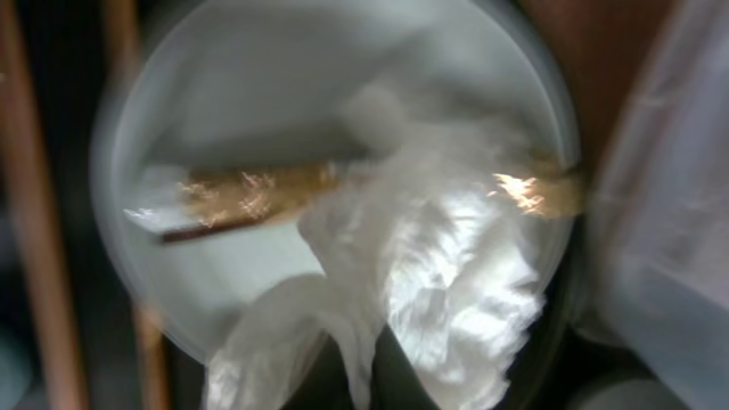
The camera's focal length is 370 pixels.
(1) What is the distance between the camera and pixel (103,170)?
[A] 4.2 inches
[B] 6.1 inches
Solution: B
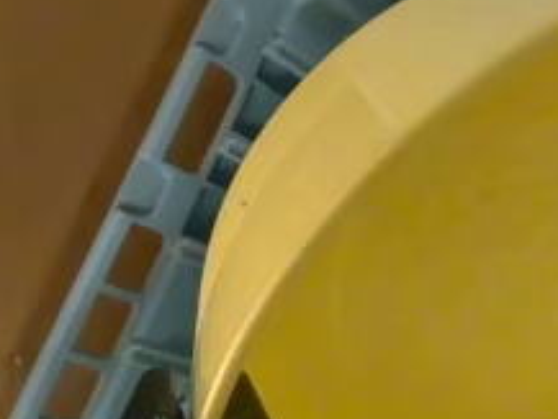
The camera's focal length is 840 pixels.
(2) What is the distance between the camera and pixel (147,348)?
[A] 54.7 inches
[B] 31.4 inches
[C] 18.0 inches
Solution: C
